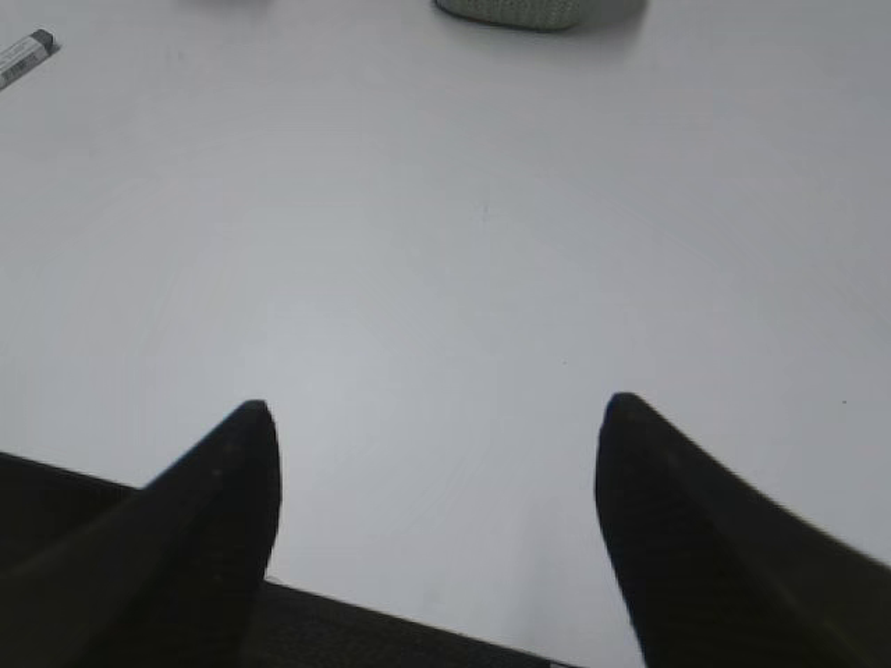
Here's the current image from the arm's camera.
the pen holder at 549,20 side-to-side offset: Right: 8 centimeters
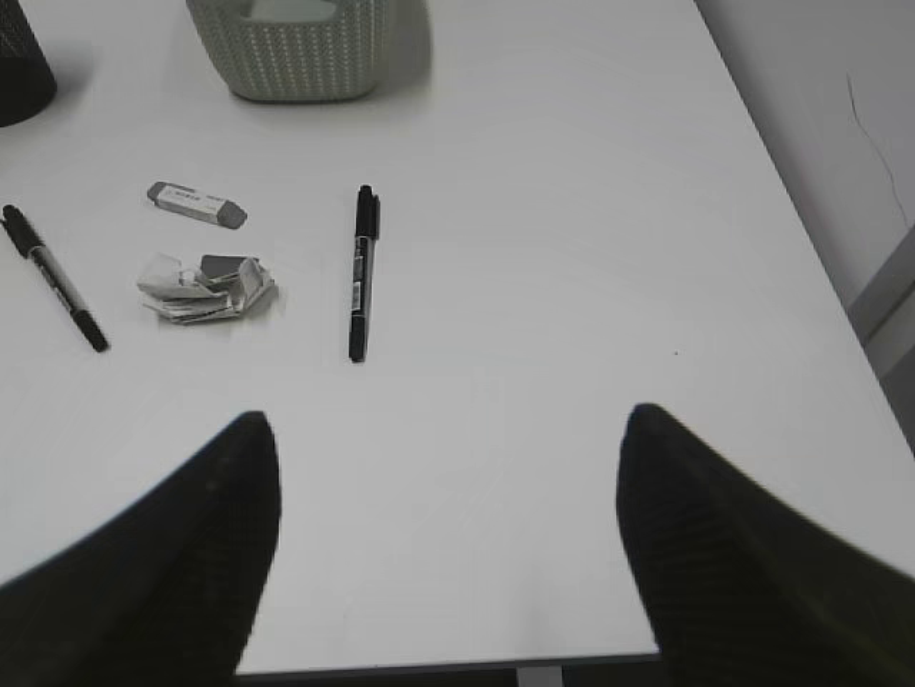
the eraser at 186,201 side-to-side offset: Left: 17 centimeters
